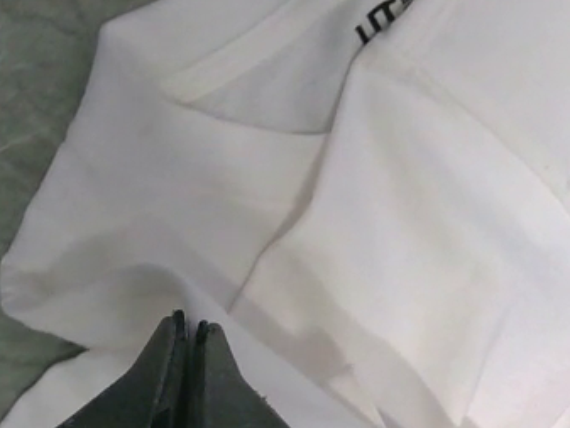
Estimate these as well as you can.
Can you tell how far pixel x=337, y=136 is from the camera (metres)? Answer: About 0.213 metres.
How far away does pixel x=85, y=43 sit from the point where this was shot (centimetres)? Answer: About 17.5 centimetres.
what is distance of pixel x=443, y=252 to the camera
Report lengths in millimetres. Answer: About 248 millimetres.
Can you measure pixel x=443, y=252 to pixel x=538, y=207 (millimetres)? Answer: About 38 millimetres.
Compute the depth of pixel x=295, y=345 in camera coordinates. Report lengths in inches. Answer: About 9.7 inches.
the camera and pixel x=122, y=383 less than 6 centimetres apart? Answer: Nope.
